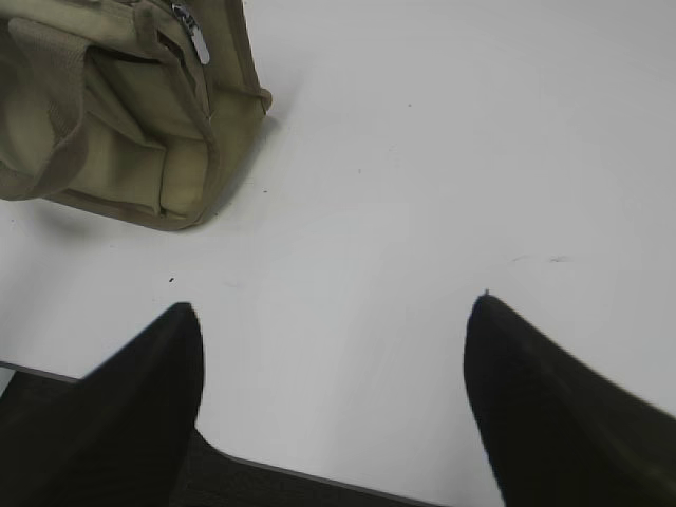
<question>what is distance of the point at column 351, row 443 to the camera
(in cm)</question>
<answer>Looks like 31.7 centimeters.</answer>
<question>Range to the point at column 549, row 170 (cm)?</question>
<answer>About 44.1 centimeters from the camera.</answer>
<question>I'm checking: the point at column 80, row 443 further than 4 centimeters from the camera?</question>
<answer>yes</answer>
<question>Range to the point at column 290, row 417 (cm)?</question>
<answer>About 32.5 centimeters.</answer>
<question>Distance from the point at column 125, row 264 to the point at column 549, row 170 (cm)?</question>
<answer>It comes to 34.9 centimeters.</answer>
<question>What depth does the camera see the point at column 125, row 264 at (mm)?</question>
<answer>Roughly 385 millimeters from the viewpoint.</answer>
